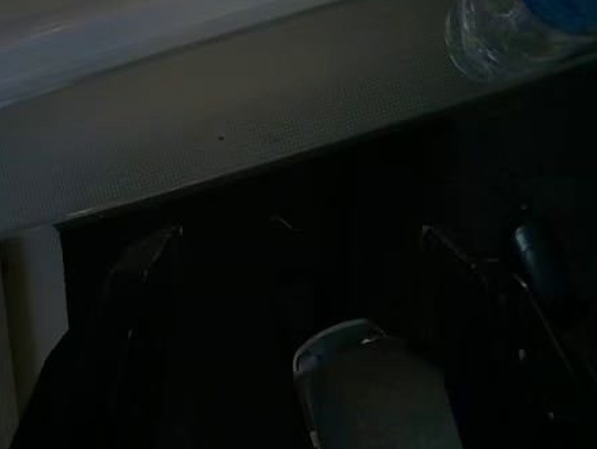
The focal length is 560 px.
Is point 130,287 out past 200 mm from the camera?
no
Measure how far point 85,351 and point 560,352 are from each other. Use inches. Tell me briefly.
Taking depth into account, point 85,351 and point 560,352 are 2.4 in apart.
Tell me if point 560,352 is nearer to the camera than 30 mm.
no
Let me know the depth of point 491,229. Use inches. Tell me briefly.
Along the camera's viewing axis, point 491,229 is 22.6 in out.
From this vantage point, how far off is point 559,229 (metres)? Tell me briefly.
The distance between the lens and point 559,229 is 0.557 m.
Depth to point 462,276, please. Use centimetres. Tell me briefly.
Measured from the camera, point 462,276 is 9.0 cm away.
